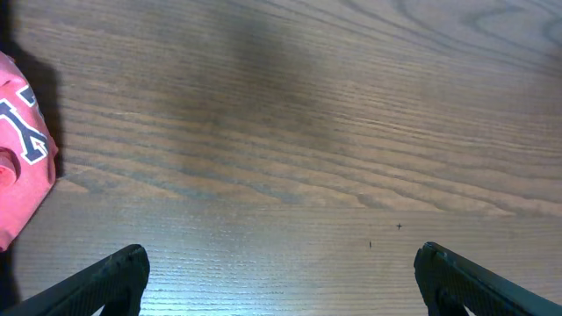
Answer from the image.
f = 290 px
[request] Could you estimate how far the spot at pixel x=343, y=75 is from the camera (centimetres)?
[reply] 30.6 centimetres
[request] How much distance separates the camera from the spot at pixel x=504, y=158 (centimetres)?
[reply] 34.5 centimetres
[request] Between the spot at pixel x=483, y=118 and the spot at pixel x=383, y=80, what's the distance (centimetres)?
[reply] 14.2 centimetres
[request] Between the spot at pixel x=384, y=218 and the spot at pixel x=343, y=75, how far is it (centimetres)?
[reply] 15.6 centimetres
[request] Looking at this photo, what's the depth of the spot at pixel x=384, y=218 (centimetres)?
[reply] 29.2 centimetres
